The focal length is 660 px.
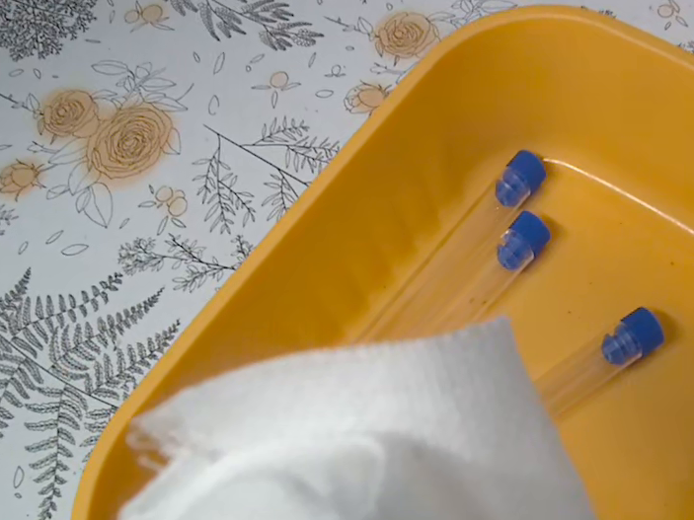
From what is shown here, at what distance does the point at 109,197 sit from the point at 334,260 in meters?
0.147

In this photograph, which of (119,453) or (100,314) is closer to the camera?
(119,453)

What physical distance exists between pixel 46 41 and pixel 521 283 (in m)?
0.289

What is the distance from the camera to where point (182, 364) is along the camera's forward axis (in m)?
0.217

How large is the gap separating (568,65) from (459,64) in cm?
4.2

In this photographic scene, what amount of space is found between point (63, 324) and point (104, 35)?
157mm

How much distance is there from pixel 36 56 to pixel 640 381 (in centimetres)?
34.6

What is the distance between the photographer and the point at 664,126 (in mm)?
239

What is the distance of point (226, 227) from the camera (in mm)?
322

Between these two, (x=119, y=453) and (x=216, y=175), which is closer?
(x=119, y=453)

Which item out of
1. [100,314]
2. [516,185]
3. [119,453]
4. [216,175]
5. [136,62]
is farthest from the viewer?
[136,62]

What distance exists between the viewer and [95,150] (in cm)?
36.4

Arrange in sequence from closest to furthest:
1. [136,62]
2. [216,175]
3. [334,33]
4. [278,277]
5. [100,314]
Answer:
[278,277]
[100,314]
[216,175]
[334,33]
[136,62]

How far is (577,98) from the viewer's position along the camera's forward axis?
260 millimetres

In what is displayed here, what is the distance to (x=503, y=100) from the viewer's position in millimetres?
269

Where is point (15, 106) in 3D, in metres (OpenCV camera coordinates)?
(-0.162, -0.068, 0.393)

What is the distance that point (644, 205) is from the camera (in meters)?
0.265

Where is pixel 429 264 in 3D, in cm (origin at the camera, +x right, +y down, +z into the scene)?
(3.6, 0.3, 27.6)

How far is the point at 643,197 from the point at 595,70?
5.3 cm

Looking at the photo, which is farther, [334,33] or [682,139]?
[334,33]

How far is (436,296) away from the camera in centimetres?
27.0

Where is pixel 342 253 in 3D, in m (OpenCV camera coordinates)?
(0.000, -0.001, 0.250)

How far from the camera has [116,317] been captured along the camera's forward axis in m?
0.314
